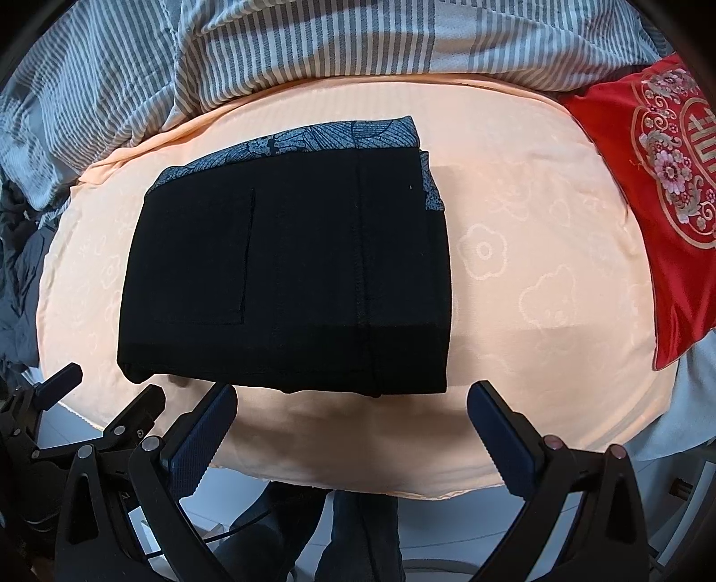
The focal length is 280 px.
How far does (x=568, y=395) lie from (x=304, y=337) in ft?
0.770

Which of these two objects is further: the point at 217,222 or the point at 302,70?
the point at 302,70

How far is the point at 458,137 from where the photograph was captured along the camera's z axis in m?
0.246

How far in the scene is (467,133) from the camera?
0.806 ft

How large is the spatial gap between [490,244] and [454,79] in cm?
25.9

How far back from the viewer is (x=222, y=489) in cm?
72.5

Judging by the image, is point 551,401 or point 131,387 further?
point 131,387

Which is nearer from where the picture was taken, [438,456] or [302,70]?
[438,456]

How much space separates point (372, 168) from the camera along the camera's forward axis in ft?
0.559

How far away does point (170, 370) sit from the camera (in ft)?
0.579

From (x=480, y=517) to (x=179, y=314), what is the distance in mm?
1007

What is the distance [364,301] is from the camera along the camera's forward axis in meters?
0.162

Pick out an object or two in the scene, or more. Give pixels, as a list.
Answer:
- striped duvet [268, 45]
- red cushion [662, 178]

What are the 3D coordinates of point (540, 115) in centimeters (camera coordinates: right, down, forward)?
(25.6, -25.7, 24.3)

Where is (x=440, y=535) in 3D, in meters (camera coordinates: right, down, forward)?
(0.294, 0.773, 0.654)

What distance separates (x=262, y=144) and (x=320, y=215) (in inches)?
3.10

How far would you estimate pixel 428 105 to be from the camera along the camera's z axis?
0.866ft

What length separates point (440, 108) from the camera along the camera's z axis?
261 millimetres
